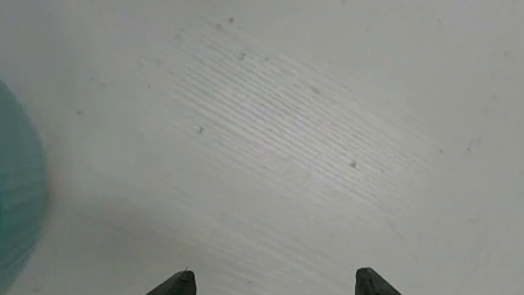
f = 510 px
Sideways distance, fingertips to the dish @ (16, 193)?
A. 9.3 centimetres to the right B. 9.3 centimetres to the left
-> B.
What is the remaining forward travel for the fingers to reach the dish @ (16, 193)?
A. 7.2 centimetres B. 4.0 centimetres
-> B.
